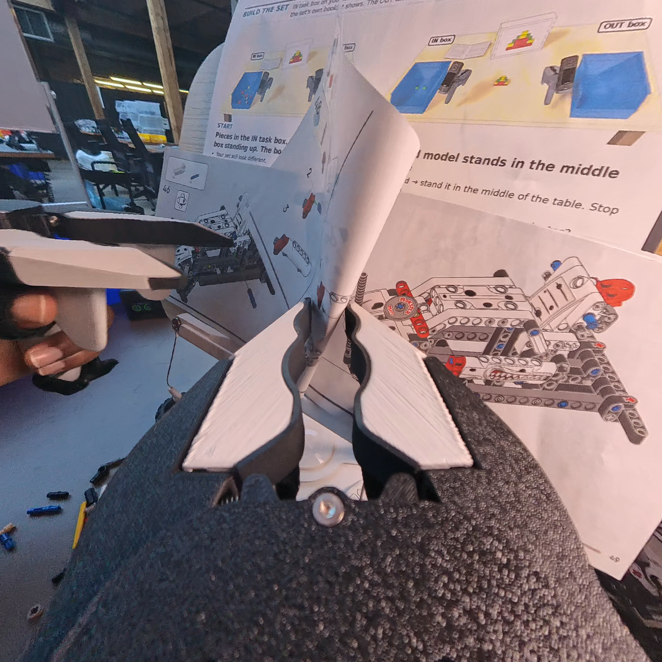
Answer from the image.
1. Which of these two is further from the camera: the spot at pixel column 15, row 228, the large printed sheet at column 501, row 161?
the spot at pixel column 15, row 228
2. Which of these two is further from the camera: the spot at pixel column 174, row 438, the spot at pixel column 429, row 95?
the spot at pixel column 429, row 95
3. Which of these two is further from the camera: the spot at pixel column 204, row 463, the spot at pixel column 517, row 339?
the spot at pixel column 517, row 339
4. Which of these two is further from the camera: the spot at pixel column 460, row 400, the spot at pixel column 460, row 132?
the spot at pixel column 460, row 132
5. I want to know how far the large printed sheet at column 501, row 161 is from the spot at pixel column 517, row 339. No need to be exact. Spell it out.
three inches
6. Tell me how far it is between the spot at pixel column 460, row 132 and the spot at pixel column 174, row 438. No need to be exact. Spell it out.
seven inches
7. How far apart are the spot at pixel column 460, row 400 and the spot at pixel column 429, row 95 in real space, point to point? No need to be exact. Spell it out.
six inches
